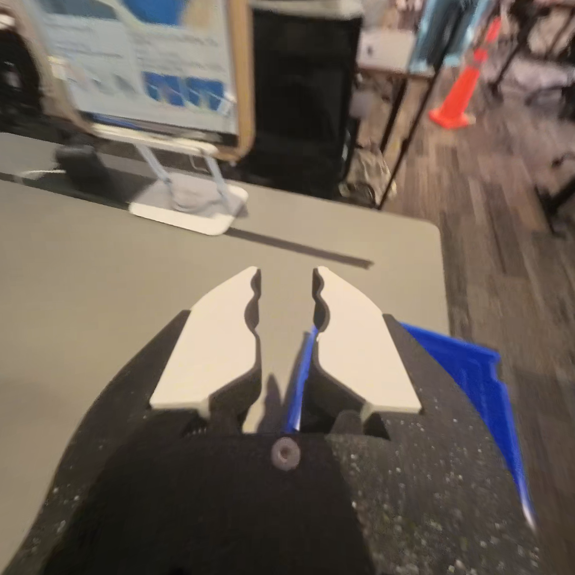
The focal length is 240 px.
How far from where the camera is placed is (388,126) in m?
1.605

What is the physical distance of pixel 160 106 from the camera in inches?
14.38

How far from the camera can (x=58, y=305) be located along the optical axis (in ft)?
1.319

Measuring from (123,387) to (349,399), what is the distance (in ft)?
0.201

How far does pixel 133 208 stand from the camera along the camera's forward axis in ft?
1.743

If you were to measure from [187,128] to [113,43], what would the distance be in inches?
4.84

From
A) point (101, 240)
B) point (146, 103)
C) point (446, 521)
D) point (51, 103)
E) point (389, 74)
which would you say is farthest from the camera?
point (51, 103)

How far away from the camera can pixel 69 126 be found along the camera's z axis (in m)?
2.206

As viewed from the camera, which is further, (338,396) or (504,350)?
(504,350)

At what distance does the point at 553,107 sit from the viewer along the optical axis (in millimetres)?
2812

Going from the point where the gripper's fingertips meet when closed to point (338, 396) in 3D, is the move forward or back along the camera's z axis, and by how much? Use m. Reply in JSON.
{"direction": "back", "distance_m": 0.076}

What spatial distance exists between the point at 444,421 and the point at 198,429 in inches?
2.45

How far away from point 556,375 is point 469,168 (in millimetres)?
1736

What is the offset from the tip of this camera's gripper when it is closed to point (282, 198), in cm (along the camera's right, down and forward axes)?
(-1.1, -20.4, 43.5)

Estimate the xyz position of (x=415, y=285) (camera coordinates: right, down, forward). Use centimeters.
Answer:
(24.1, -0.4, 45.3)

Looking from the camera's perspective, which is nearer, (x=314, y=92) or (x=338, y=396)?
(x=338, y=396)

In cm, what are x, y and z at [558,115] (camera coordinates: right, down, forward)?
(302.5, -191.8, 269.4)

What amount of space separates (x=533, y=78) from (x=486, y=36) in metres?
2.238

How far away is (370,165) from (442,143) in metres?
1.149

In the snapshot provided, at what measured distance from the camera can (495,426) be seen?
0.818 feet

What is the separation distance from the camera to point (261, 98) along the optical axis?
911mm

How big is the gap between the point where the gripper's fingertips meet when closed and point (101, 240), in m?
0.512

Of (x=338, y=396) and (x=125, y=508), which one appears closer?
(x=125, y=508)

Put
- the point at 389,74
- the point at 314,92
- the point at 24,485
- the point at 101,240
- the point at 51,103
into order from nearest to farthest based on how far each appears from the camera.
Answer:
the point at 24,485
the point at 101,240
the point at 314,92
the point at 389,74
the point at 51,103

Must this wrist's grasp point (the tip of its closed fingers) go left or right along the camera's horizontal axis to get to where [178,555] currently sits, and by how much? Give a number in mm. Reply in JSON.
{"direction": "left", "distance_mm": 17}

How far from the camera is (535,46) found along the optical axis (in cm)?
382.1

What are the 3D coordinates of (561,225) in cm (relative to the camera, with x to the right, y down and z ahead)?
(187.9, -42.2, 165.3)
